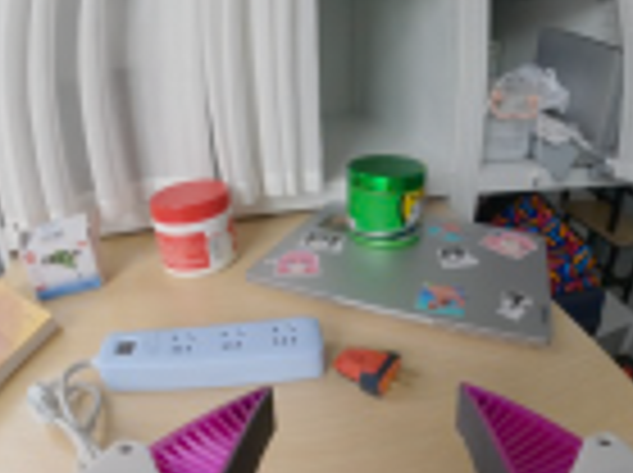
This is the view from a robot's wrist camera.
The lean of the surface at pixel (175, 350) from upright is 89°.
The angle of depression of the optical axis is 27°.
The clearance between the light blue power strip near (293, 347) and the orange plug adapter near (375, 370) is 10 mm.
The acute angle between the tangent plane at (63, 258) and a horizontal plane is 87°.
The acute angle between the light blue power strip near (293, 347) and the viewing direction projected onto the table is 85°.
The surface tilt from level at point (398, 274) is 0°.
